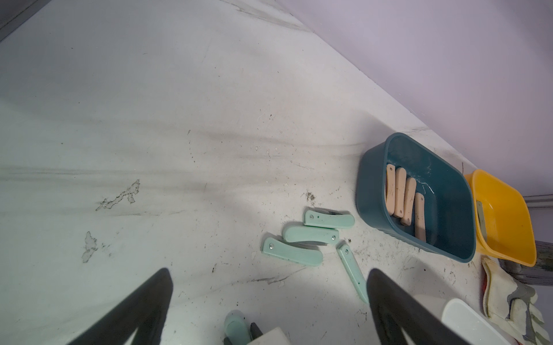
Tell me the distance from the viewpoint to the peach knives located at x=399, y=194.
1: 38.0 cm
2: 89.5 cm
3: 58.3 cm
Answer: 1: 38.0 cm
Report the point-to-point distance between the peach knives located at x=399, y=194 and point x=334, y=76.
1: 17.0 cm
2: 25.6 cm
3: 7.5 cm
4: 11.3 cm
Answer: 2: 25.6 cm
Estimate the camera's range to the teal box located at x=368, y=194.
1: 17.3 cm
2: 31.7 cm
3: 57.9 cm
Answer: 2: 31.7 cm
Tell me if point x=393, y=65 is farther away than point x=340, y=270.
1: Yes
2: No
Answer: 1: Yes
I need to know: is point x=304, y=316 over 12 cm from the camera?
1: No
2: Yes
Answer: 2: Yes
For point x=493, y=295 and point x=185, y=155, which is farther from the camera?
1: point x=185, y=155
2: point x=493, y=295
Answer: 2: point x=493, y=295
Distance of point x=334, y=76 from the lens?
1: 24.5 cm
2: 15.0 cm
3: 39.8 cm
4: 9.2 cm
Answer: 3: 39.8 cm
